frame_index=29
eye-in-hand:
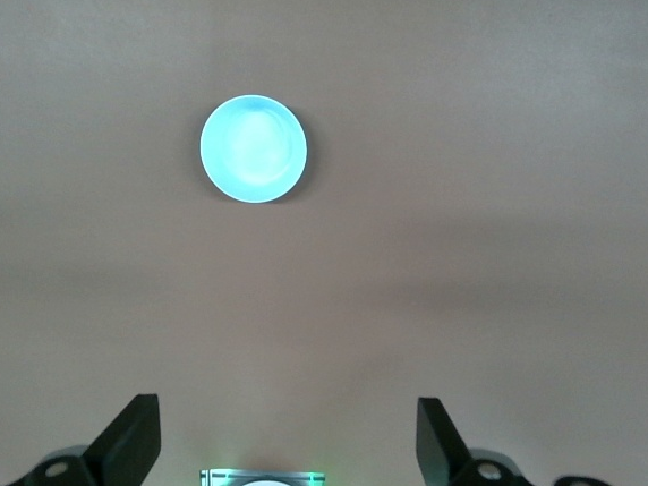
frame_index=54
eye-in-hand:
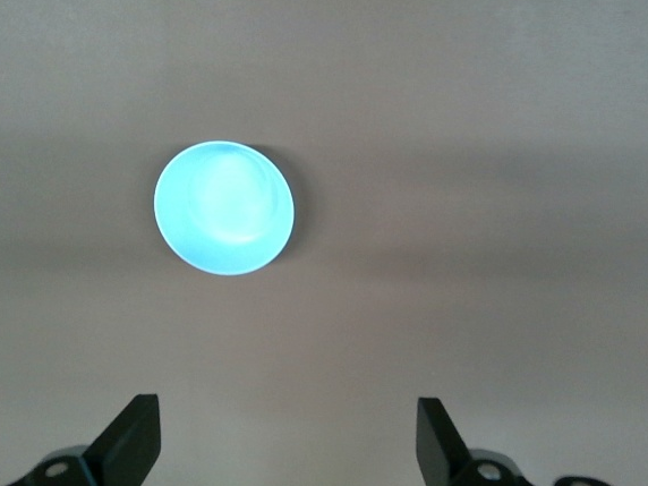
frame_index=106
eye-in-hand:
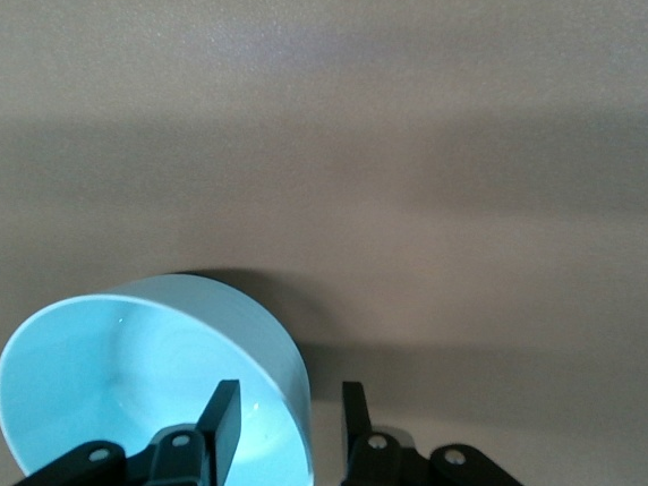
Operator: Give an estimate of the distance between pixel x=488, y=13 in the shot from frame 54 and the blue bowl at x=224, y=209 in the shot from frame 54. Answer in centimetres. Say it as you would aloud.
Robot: twenty-nine centimetres
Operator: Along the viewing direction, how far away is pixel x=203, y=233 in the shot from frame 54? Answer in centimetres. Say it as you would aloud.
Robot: forty-two centimetres
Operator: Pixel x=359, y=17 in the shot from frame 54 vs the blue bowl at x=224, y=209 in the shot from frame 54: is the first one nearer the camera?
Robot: yes
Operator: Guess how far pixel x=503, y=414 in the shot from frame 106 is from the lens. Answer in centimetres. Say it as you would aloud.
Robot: seventeen centimetres
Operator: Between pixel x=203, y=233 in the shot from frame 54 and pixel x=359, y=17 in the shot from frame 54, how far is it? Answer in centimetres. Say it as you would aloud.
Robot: twenty-four centimetres
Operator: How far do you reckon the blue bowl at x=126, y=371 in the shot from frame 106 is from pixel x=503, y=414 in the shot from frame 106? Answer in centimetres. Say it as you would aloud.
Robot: sixteen centimetres
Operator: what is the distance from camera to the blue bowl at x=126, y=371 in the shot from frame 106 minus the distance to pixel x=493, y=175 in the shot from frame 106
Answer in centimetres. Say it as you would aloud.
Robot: five centimetres
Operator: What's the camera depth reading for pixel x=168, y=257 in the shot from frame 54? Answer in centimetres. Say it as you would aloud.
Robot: forty-four centimetres
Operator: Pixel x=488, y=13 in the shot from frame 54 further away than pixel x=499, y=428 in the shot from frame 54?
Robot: no
